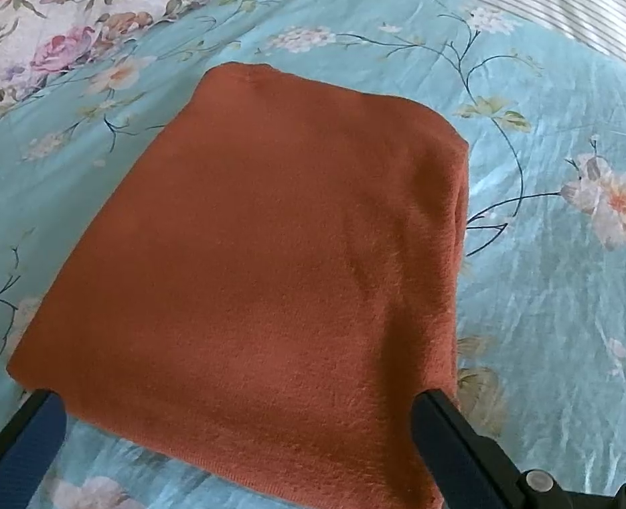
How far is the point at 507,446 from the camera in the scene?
0.175 meters

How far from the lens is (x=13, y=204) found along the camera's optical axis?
0.320m

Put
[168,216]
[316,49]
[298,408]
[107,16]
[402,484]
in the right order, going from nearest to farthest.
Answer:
[402,484] < [298,408] < [168,216] < [316,49] < [107,16]

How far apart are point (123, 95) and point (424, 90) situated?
34.0cm

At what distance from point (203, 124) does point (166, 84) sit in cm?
18.3

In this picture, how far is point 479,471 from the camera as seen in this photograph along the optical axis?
0.076m

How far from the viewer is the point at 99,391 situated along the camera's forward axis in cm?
17.7

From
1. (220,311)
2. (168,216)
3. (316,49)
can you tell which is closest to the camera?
(220,311)

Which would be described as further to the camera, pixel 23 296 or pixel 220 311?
pixel 23 296

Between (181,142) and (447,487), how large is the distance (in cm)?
27.6

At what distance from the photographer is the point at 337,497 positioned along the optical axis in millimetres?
151

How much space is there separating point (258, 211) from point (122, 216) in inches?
3.44

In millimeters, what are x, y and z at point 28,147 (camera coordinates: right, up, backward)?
(-324, 133, -385)

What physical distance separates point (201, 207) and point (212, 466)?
151 millimetres

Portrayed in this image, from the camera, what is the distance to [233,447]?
0.533 ft

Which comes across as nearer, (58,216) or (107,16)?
(58,216)

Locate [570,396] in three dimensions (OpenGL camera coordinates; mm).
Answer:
(145, -73, -183)

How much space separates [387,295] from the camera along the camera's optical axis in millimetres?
202

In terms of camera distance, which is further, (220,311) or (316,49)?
(316,49)

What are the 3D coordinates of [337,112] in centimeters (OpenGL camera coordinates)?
(2.1, 10.9, -30.6)

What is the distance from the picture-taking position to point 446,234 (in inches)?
8.55

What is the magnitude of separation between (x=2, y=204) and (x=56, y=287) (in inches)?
7.94

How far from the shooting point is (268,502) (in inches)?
6.62
